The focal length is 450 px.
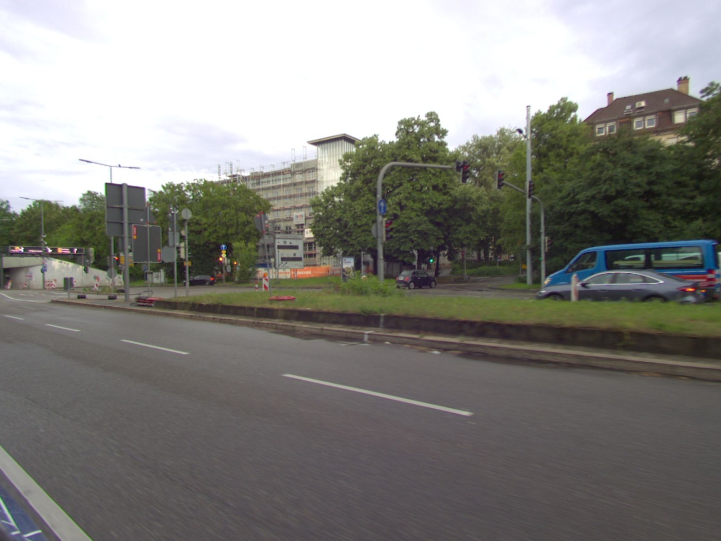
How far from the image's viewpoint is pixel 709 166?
87.3 feet

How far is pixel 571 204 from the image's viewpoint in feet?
92.0

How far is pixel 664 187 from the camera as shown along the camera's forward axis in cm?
2620

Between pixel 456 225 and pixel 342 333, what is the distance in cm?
3858

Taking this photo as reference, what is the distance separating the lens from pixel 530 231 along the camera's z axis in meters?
30.7

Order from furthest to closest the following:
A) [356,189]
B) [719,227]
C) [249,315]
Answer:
[356,189]
[719,227]
[249,315]

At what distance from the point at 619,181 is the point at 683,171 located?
5194 mm

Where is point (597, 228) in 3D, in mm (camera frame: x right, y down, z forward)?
(14619, -2534, 28219)

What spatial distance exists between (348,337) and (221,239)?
53638 millimetres

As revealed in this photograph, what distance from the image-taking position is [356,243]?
4950 cm

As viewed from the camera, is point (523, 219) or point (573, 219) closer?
point (573, 219)

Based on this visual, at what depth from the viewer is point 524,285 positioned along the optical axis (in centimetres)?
3452

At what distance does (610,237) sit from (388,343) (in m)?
23.1

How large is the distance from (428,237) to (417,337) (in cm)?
3994

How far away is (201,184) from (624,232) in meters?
56.5

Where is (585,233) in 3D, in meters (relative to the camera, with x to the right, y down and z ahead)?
(13.84, -2.22, 28.04)

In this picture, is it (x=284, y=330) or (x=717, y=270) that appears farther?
(x=717, y=270)

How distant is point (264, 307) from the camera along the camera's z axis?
1452cm

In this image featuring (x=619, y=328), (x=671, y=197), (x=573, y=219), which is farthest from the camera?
(x=573, y=219)

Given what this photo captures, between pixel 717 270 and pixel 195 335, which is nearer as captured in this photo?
pixel 195 335

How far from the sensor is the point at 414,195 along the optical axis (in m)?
47.9

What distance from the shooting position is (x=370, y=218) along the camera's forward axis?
5080 centimetres

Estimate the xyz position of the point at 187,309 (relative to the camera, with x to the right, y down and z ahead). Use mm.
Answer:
(-6468, 1411, 16835)
